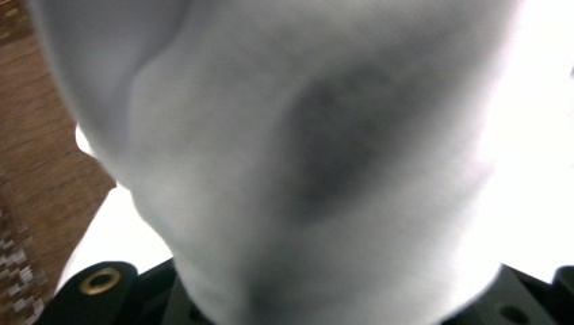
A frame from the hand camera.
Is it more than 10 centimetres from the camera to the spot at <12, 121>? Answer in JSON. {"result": true}
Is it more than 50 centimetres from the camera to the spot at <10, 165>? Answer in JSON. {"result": false}
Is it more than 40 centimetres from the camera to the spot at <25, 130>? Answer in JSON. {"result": false}
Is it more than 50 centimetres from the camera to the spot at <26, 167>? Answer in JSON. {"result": false}
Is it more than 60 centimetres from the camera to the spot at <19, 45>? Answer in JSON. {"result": false}
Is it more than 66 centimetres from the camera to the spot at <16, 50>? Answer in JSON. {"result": false}
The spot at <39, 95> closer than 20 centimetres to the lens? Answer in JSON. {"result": false}
